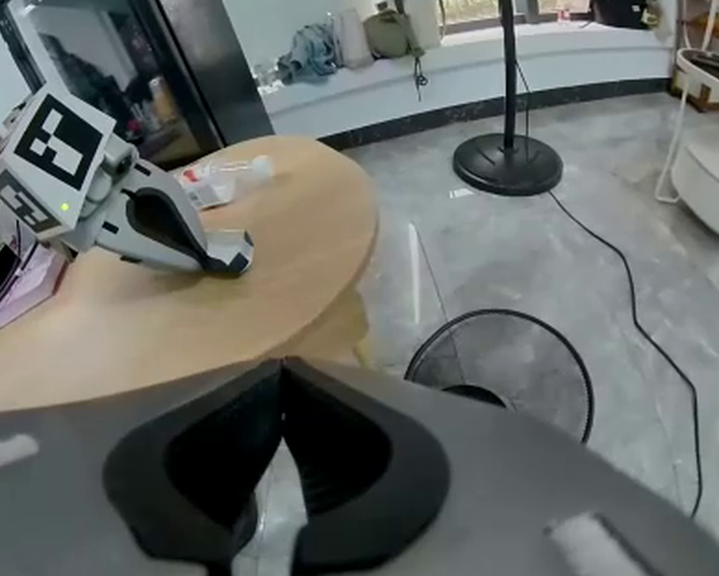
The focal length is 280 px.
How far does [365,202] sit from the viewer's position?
11.50 inches

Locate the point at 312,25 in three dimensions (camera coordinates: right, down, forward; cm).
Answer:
(-14.6, -121.5, 95.0)

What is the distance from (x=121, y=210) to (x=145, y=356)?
0.14 meters

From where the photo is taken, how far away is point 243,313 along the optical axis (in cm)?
22.8

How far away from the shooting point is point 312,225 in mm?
284

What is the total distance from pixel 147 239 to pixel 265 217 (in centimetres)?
14.6

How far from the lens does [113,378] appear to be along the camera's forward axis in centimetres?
19.7

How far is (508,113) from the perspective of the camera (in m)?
0.84

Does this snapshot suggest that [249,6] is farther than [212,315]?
Yes

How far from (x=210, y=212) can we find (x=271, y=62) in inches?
48.93

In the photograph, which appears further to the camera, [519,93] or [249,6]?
[519,93]

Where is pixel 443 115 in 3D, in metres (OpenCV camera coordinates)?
(0.444, -0.789, 1.206)

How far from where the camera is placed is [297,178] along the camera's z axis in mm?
350

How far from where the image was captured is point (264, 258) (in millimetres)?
265

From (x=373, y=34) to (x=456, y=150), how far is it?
585 millimetres

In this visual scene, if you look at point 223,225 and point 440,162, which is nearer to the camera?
point 223,225

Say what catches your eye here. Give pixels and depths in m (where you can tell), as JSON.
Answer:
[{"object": "bin", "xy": [562, 373]}, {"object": "black cabinet", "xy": [119, 25], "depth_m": 0.245}, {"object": "crumpled white scrap", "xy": [269, 523]}]

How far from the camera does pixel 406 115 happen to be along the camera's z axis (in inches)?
46.68
